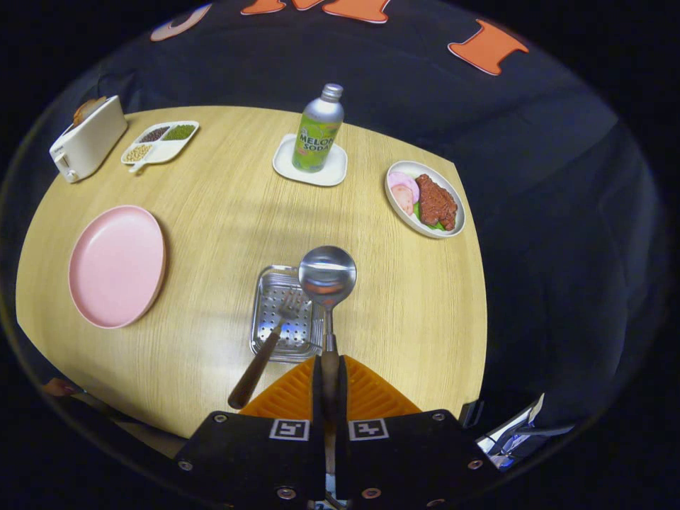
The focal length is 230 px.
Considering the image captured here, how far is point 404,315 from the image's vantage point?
334 millimetres

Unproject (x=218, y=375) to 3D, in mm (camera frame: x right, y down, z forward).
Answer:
(-155, 175, 229)

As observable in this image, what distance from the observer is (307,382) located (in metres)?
0.103

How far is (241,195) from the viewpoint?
0.334m

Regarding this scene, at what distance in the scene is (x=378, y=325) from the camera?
1.039 ft

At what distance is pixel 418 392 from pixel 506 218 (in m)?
0.616

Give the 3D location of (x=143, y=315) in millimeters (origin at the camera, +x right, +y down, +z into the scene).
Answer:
(-269, 92, 223)

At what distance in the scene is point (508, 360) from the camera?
390 millimetres

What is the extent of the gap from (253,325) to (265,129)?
44.0 cm

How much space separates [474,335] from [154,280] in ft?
1.748

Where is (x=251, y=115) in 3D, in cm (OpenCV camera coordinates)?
(-20.5, -38.2, 42.6)

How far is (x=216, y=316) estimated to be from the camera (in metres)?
0.258

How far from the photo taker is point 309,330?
270mm

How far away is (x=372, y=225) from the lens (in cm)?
37.4

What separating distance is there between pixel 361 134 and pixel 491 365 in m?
0.718

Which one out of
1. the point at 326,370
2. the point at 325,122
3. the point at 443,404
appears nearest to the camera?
the point at 326,370

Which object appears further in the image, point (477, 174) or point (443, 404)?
point (477, 174)

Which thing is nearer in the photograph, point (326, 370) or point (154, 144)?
point (326, 370)

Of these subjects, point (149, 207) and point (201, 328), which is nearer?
point (201, 328)

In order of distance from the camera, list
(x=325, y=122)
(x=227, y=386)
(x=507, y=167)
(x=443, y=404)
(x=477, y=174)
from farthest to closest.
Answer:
(x=477, y=174)
(x=507, y=167)
(x=443, y=404)
(x=325, y=122)
(x=227, y=386)

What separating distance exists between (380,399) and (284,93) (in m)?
0.708

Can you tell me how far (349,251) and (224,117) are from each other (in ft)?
1.519

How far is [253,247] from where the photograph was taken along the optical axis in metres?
0.309
